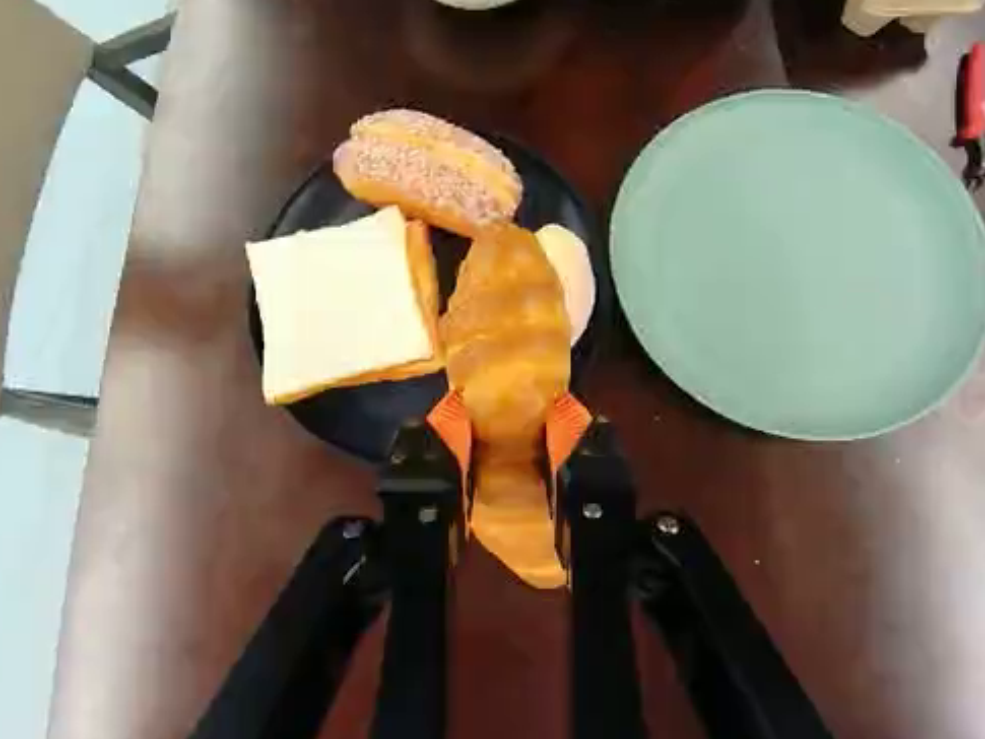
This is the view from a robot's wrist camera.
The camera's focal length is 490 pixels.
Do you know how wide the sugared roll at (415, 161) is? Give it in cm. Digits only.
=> 6.7
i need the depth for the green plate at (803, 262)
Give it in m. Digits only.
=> 0.346
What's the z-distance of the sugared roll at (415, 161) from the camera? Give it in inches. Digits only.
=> 12.5
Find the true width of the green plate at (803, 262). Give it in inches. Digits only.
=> 10.2
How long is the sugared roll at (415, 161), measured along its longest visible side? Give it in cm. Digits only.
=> 12.4
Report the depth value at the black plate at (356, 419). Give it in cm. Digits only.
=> 33.2
